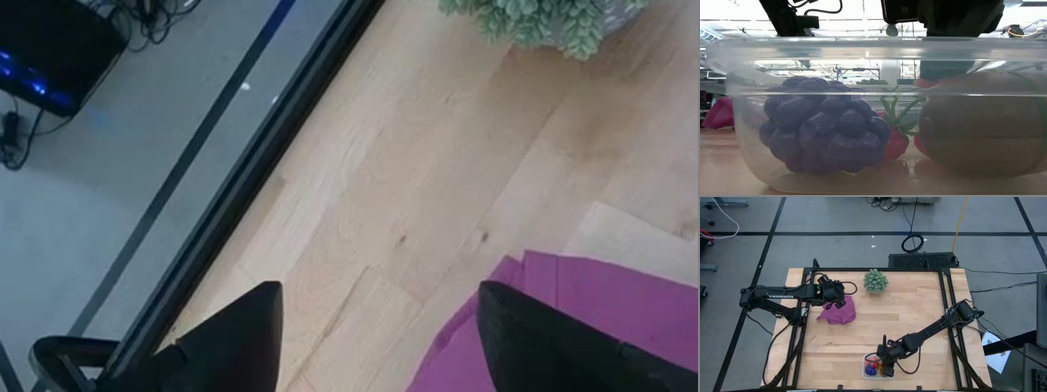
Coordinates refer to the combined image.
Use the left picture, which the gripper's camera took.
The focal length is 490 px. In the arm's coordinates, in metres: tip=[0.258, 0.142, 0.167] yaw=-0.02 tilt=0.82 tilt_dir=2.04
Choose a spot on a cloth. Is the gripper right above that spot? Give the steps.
Cloth: at (679, 324)
Spot straight below the gripper: (512, 362)
Error right in the image ≈ 0.073 m
Error up in the image ≈ 0.009 m
Image right, in the arm's axes = (cos(yaw), sin(yaw)) = (cos(-0.02), sin(-0.02)) = (1.000, -0.020)
Image up, in the arm's axes = (-sin(yaw), cos(yaw)) = (0.020, 1.000)
Move = error right · image right + error up · image up = 0.073 · (1.000, -0.020) + 0.009 · (0.020, 1.000) = (0.073, 0.008) m
Goal = tip + move = (0.258, 0.142) + (0.073, 0.008) = (0.331, 0.150) m
Distance to move = √(0.073² + 0.008²) = 0.073 m
Lined up (within 0.02 m)? 0.073 ≥ 0.02, so no
